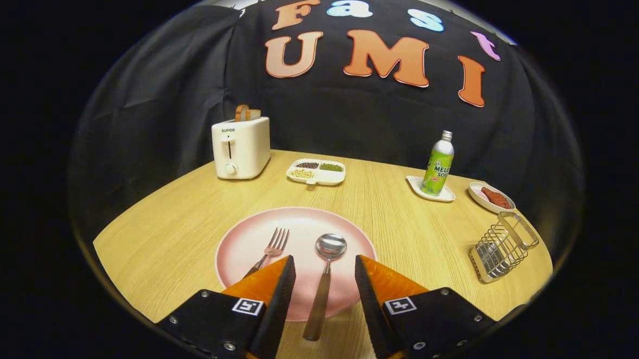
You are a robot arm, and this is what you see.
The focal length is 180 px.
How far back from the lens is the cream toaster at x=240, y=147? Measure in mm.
400mm
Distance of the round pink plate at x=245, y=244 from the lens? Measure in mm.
227mm
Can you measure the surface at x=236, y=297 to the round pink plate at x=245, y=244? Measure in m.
0.178m
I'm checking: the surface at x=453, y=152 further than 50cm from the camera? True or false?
False
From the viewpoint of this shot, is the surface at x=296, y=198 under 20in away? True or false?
True
